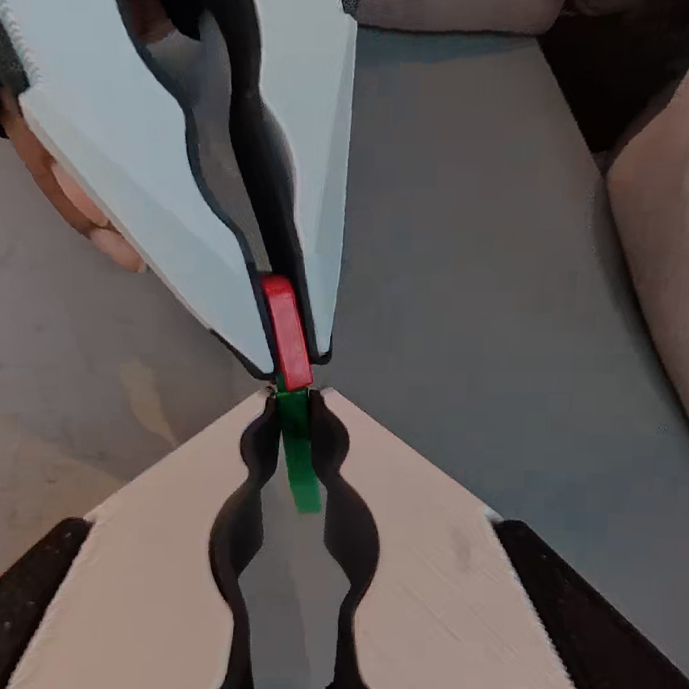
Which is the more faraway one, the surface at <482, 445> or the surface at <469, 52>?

the surface at <469, 52>

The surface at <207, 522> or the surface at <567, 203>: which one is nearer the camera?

the surface at <207, 522>

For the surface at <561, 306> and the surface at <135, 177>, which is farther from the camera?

the surface at <561, 306>

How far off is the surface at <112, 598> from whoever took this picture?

around 0.076 m

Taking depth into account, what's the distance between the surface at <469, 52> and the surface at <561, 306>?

around 0.131 m

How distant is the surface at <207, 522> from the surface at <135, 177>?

around 0.064 m

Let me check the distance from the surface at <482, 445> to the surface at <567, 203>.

around 0.124 m

